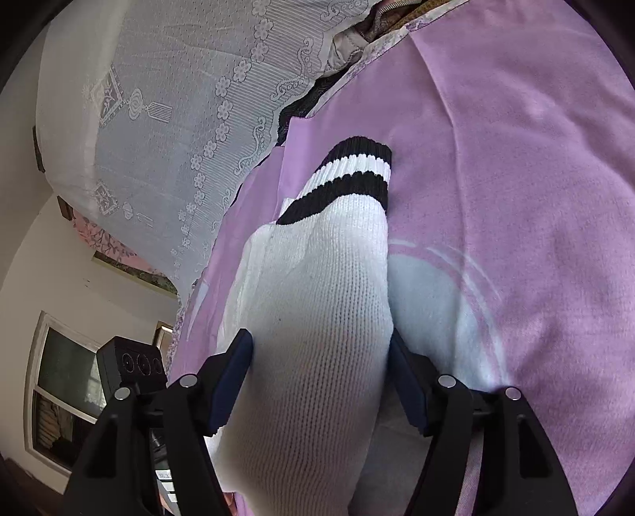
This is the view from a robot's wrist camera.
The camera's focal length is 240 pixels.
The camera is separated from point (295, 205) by eighteen centimetres.
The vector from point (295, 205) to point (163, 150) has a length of sixty-one centimetres.
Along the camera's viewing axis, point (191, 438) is five centimetres out.
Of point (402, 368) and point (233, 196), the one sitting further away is point (233, 196).
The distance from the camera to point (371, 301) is eleven centimetres.
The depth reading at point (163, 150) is fifty-two centimetres.
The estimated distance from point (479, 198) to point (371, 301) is seven centimetres.
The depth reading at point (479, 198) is ten centimetres.
